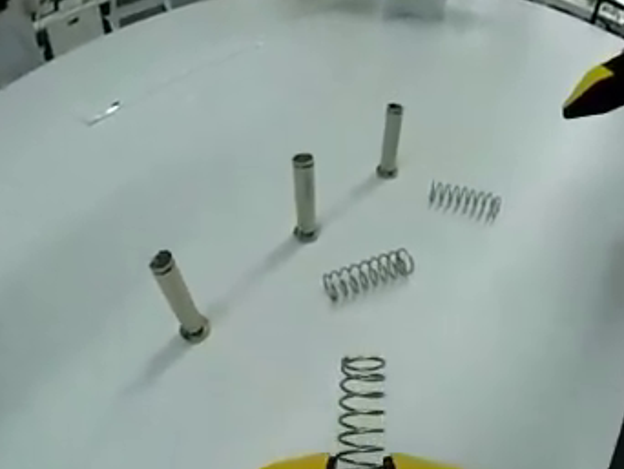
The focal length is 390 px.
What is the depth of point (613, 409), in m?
0.178
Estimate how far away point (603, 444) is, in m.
0.166
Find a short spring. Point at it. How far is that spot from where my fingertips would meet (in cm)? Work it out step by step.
Where the fingertips would meet: at (376, 460), depth ~ 11.6 cm
Short spring: at (451, 198), depth ~ 27.7 cm
Forward = object depth - fingertip depth = 27.7 - 11.6 = 16.1 cm
Right of the fingertips ~ 6.0 cm
Down from the fingertips ~ -11.9 cm
Total distance = sqrt(forward**2 + right**2 + down**2) = sqrt(16.1**2 + 6.0**2 + (-11.9)**2) = 20.9 cm
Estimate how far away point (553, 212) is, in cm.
28.2
